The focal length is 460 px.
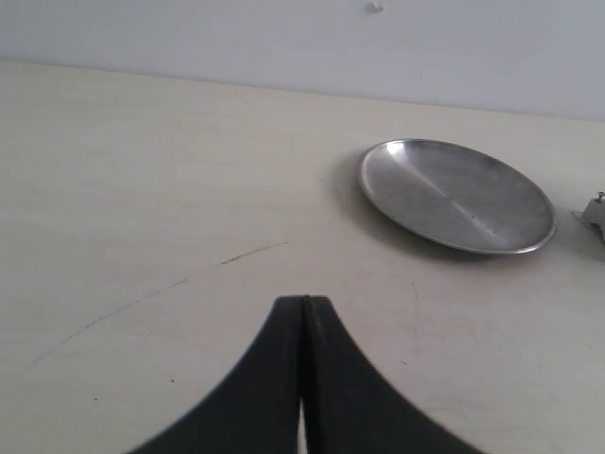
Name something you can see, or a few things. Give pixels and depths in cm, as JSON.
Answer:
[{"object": "plate", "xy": [456, 194], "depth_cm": 50.4}]

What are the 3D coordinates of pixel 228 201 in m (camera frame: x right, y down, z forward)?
(-0.070, -0.004, 0.444)

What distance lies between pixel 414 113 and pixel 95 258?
48.3 centimetres

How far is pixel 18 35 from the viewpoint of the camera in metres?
0.62

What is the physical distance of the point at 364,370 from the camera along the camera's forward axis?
8.2 centimetres

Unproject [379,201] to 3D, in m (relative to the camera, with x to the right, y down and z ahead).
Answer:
(0.078, -0.004, 0.460)

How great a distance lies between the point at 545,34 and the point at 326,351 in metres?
0.70

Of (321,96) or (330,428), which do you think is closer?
(330,428)

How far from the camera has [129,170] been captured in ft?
1.53

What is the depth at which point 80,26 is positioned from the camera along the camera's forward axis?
62.2cm

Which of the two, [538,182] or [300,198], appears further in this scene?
[538,182]

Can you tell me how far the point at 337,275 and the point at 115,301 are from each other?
16.9 centimetres

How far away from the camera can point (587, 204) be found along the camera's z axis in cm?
50.6

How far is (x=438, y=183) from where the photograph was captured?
517 mm

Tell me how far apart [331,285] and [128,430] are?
0.574 ft

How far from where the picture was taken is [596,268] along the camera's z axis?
0.43m

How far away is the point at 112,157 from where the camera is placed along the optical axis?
0.48 m

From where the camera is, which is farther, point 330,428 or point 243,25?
point 243,25
